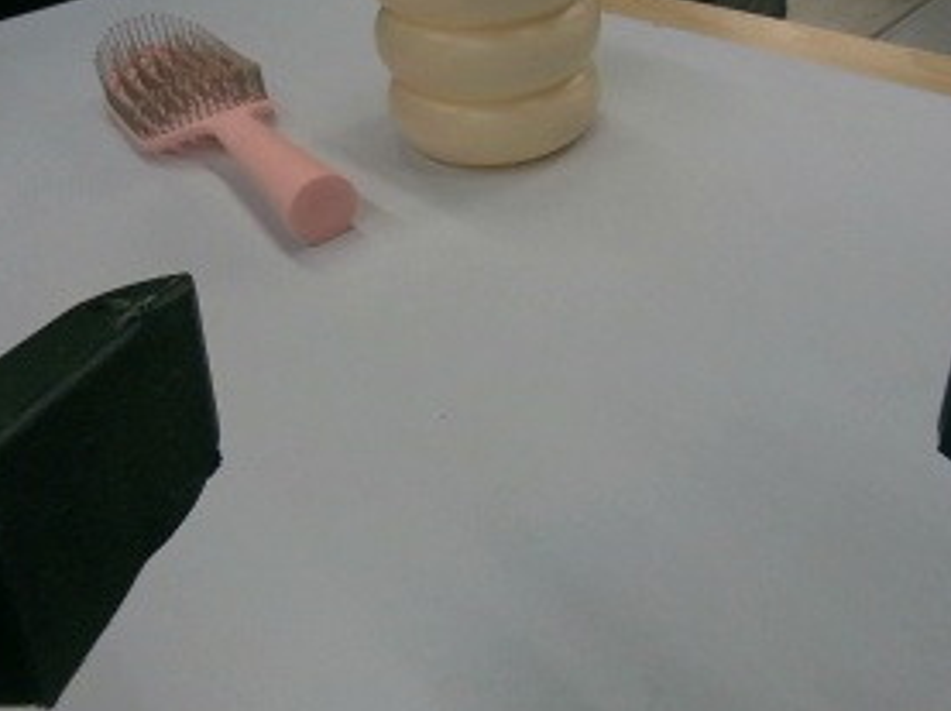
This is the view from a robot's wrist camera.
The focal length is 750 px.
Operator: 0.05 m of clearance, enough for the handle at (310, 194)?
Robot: Yep.
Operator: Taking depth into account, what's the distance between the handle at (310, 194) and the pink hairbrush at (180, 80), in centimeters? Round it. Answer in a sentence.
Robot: Going straight from the handle at (310, 194) to the pink hairbrush at (180, 80) covers 16 cm.
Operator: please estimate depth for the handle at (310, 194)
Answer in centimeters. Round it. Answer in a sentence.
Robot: From where the picture was taken, the handle at (310, 194) is about 29 cm away.
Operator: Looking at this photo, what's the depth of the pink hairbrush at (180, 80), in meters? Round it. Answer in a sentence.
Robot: The pink hairbrush at (180, 80) is at a depth of 0.39 m.
